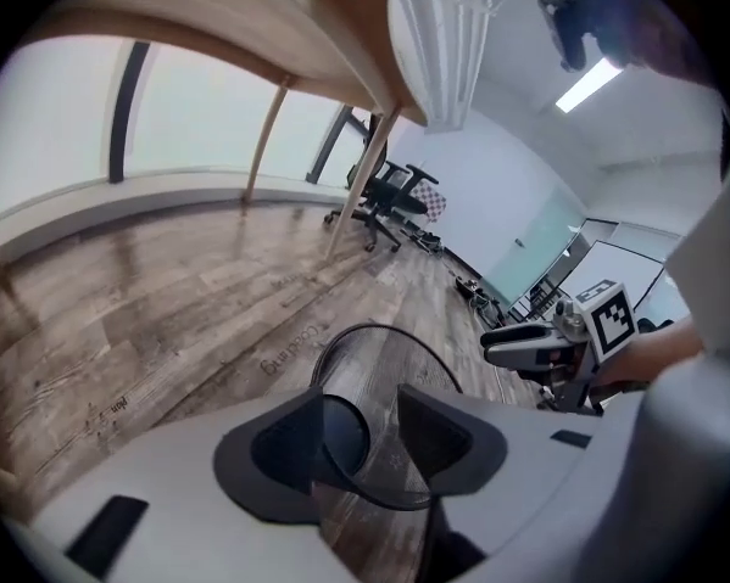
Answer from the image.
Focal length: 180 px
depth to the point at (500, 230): 264.2 centimeters
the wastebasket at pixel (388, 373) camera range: 55.0 centimeters
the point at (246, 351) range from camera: 37.0 centimeters
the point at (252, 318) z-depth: 44.1 centimeters
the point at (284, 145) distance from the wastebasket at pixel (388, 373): 174.7 centimeters
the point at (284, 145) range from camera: 119.3 centimeters
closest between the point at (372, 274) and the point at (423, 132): The point at (372, 274)
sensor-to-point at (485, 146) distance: 221.1 centimeters
